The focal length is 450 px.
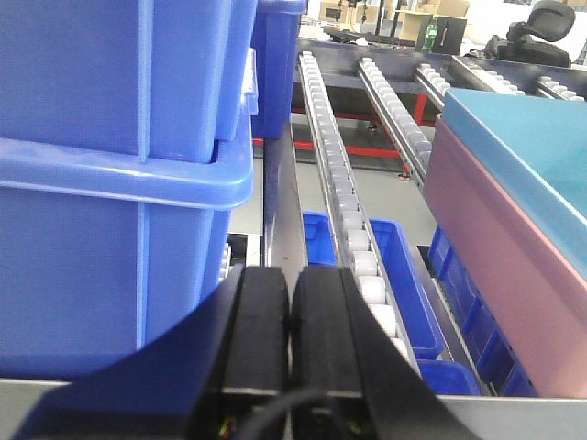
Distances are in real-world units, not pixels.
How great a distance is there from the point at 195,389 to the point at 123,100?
16.3 cm

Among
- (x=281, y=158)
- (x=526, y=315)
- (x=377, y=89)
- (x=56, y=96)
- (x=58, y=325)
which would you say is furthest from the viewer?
(x=377, y=89)

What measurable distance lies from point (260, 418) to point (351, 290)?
39mm

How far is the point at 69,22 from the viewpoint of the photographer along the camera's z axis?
0.586ft

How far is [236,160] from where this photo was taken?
0.766 ft

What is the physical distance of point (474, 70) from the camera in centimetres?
127.7

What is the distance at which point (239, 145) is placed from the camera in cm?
24.7

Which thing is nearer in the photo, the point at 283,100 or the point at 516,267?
the point at 516,267

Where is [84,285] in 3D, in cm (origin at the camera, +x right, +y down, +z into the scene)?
(-11.0, 4.8, 25.1)

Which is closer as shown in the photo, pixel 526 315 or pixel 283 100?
pixel 526 315

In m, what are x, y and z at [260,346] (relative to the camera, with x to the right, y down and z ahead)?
(-0.004, 0.028, 0.086)

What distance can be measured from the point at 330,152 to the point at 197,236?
1.532ft

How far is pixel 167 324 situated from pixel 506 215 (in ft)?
0.900

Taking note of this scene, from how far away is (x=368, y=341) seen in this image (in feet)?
0.278

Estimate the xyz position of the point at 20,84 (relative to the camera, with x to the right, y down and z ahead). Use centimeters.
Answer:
(-11.1, -4.8, 19.1)

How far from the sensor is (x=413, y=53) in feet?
4.497

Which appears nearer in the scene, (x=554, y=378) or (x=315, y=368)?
(x=315, y=368)

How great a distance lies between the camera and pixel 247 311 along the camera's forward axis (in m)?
0.097

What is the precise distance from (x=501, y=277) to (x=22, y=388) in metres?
0.366

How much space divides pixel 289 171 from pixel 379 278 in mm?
168

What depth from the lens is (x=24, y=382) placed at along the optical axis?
283 millimetres

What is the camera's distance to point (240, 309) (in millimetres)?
98

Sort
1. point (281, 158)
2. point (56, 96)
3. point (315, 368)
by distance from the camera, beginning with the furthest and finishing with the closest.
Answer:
point (281, 158) > point (56, 96) > point (315, 368)
